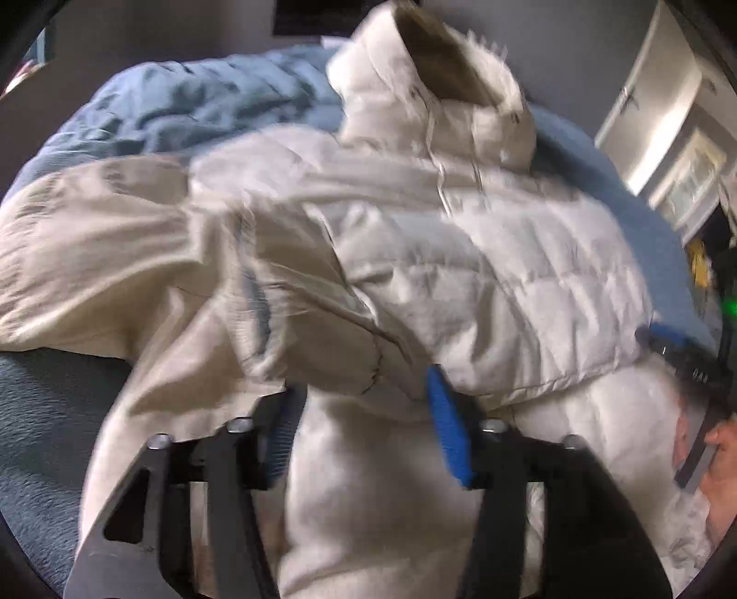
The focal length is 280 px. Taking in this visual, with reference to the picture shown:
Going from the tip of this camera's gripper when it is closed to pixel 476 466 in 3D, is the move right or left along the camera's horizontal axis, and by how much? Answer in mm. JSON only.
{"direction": "right", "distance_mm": 30}

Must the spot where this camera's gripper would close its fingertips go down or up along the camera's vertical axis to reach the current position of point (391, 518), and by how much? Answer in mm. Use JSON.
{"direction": "down", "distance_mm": 61}

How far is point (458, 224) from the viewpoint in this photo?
255mm

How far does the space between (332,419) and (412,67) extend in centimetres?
34.9

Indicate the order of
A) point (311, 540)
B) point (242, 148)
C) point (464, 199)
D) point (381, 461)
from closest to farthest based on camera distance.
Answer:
1. point (311, 540)
2. point (381, 461)
3. point (242, 148)
4. point (464, 199)

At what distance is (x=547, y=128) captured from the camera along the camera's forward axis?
489mm

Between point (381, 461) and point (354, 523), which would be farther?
point (381, 461)

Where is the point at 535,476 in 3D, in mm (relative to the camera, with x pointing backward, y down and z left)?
(-62, 51, -50)

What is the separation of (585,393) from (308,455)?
21.7cm

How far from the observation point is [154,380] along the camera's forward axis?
10.1 centimetres

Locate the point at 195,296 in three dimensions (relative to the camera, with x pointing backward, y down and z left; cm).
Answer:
(-14.1, -0.3, 9.9)

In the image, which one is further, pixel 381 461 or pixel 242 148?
pixel 242 148

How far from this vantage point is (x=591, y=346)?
0.625 feet

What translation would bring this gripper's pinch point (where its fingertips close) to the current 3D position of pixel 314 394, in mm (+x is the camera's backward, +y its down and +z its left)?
(-4, 11, 27)

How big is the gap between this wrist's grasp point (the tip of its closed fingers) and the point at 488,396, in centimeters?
7.9

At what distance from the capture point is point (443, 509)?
108 mm

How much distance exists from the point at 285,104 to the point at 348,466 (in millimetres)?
444

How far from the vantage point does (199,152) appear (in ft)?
0.83

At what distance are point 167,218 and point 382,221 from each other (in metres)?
0.16

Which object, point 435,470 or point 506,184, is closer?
point 435,470

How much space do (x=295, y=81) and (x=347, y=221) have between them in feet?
1.32

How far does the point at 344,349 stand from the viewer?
0.12 metres

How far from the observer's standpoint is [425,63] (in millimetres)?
298

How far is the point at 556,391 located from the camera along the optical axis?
6.92 inches

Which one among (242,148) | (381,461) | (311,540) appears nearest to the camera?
(311,540)

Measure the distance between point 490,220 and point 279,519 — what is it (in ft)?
1.00

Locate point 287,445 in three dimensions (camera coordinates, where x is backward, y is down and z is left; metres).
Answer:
(-0.083, 0.047, 0.027)
